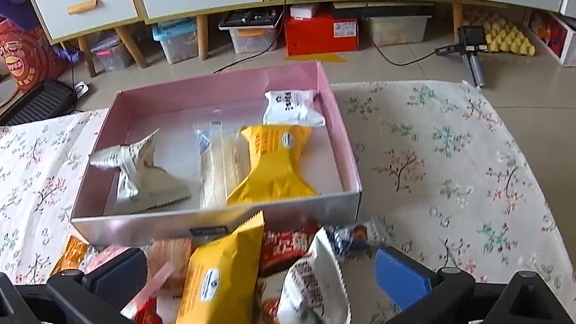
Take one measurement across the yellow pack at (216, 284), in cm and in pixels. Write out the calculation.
True size ≈ 4.6 cm
Edges: (186, 281), (254, 289)
Size in pixels = √((254 − 186)² + (289 − 281)²) = 68 px
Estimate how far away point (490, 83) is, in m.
0.858
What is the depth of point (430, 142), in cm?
33.5
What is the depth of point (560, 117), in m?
0.745
